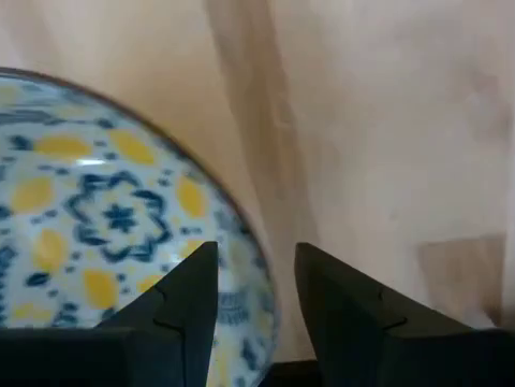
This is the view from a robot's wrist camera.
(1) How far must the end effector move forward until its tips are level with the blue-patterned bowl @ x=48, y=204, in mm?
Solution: 31 mm ahead.
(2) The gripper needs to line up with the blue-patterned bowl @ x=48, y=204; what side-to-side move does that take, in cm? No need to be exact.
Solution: Just about 8 cm to the left.
